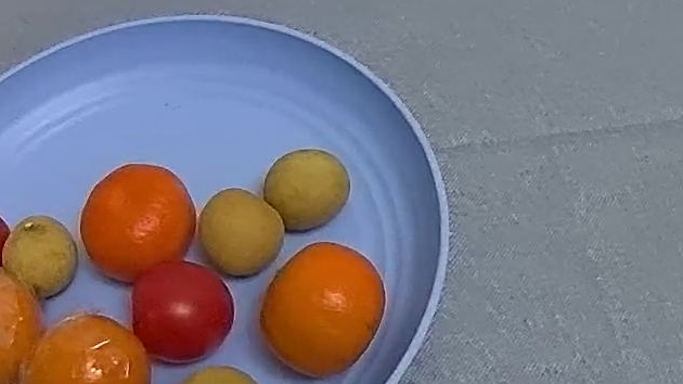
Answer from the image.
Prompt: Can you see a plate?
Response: Yes.

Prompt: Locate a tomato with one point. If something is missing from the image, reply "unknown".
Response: x=183, y=311

